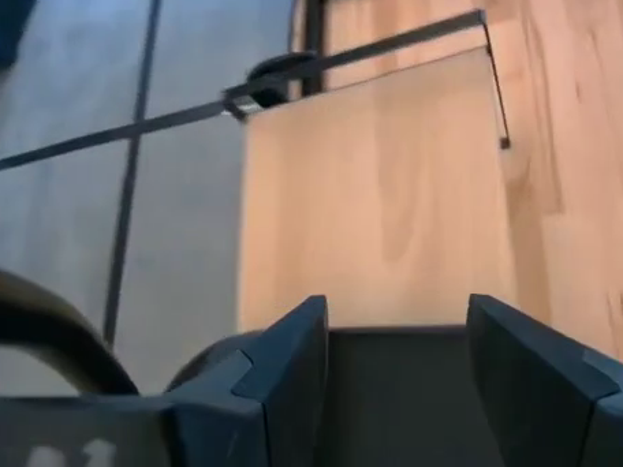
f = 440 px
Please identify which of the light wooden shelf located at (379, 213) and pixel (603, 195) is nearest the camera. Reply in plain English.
From the camera's viewpoint, the closer of the light wooden shelf located at (379, 213) and pixel (603, 195) is the light wooden shelf located at (379, 213).
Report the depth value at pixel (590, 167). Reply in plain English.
Measured from the camera, pixel (590, 167) is 36.4 cm away.
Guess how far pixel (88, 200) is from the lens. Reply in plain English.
Measured from the camera, pixel (88, 200) is 212.4 cm away.
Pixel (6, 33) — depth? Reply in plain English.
Along the camera's viewing axis, pixel (6, 33) is 279.7 cm out.
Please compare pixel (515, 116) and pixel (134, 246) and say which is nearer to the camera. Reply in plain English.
Weighing pixel (515, 116) against pixel (134, 246) for camera distance, the nearer is pixel (515, 116).
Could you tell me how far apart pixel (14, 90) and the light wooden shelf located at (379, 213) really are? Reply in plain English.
Between pixel (14, 90) and the light wooden shelf located at (379, 213), the distance is 307.2 cm.
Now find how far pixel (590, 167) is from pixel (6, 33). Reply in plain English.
The segment joining pixel (6, 33) and pixel (590, 167) has a length of 335.4 cm.
